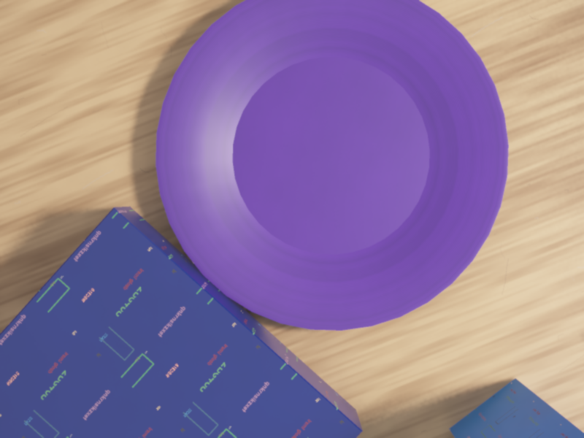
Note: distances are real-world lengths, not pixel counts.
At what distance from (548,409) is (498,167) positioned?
0.160 metres

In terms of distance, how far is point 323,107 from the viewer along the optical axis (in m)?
0.574

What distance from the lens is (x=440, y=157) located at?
1.879 ft

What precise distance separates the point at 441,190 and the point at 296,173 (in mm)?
99

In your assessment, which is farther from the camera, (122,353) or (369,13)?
(369,13)

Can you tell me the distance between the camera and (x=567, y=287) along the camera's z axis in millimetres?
581

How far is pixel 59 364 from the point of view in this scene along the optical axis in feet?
1.729

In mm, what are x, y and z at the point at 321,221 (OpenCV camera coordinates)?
(20, 2, 576)

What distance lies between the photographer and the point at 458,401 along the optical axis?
58.3 centimetres

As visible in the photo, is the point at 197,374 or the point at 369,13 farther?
the point at 369,13

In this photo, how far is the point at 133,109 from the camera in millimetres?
578

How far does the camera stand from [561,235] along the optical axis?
58.1 cm

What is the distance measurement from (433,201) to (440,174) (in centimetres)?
1.9

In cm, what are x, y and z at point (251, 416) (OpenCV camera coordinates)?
(-2.5, 12.4, 52.8)

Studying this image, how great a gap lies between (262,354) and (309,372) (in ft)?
0.163

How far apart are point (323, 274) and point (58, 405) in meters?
0.191

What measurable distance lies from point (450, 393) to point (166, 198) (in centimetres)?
23.7

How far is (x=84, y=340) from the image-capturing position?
52.7cm

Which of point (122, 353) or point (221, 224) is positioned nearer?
point (122, 353)

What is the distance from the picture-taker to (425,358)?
0.582 meters

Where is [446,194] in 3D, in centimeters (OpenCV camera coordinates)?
(10.5, -1.7, 57.1)
